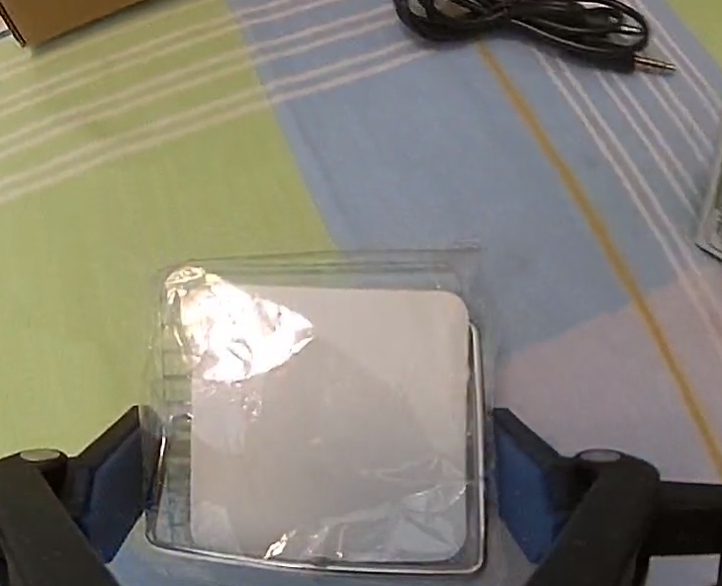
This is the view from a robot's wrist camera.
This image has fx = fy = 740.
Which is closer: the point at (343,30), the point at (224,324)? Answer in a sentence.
The point at (224,324) is closer to the camera.
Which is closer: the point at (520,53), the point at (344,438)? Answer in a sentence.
The point at (344,438) is closer to the camera.
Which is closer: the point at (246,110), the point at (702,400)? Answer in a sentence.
The point at (702,400) is closer to the camera.
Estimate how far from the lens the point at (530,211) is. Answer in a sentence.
It's roughly 0.205 metres from the lens.
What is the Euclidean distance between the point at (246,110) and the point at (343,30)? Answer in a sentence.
The distance is about 0.044 metres.
